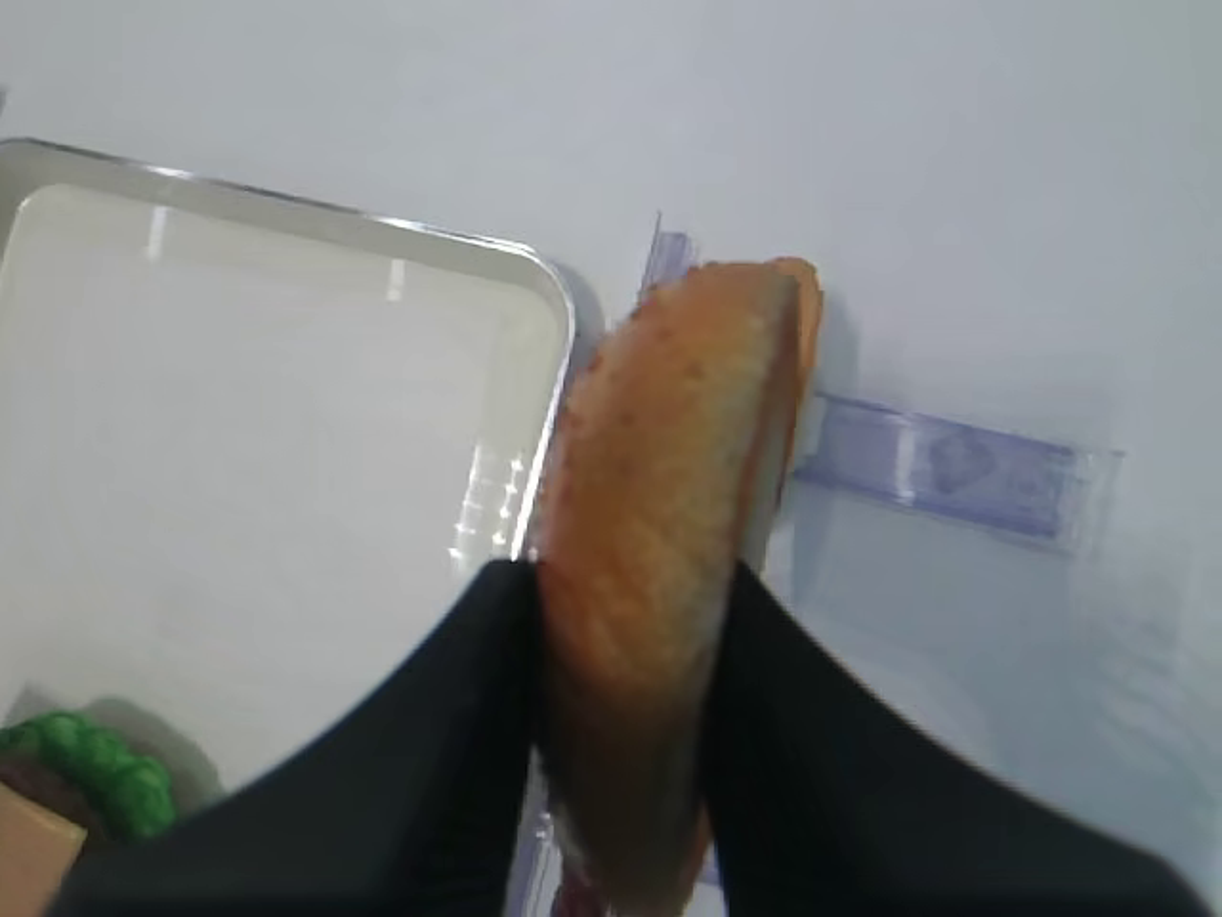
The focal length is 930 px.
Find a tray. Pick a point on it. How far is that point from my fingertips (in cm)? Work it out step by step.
Where the fingertips would meet: at (613, 620), depth ≈ 12.2 cm
Tray: at (277, 405), depth ≈ 36.5 cm
Ahead = object depth − fingertip depth = 36.5 − 12.2 = 24.3 cm
Right of the fingertips ≈ -13.2 cm
Down from the fingertips ≈ -3.4 cm
Distance = √(ahead² + right² + down²) = √(24.3² + (-13.2)² + (-3.4)²) = 27.9 cm
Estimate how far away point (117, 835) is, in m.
0.337
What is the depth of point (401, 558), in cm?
35.7
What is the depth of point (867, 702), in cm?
8.4
